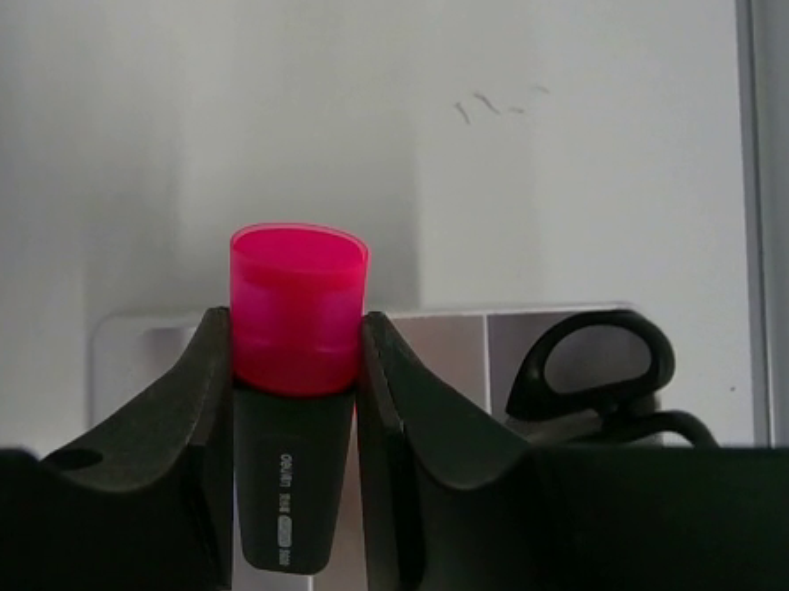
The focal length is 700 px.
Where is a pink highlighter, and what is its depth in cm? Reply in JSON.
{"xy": [298, 276], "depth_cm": 12.6}
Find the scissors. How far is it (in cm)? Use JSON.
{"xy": [628, 418], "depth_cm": 20.8}
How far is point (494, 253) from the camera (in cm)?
35.8
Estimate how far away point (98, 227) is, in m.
0.27
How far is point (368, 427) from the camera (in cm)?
11.3
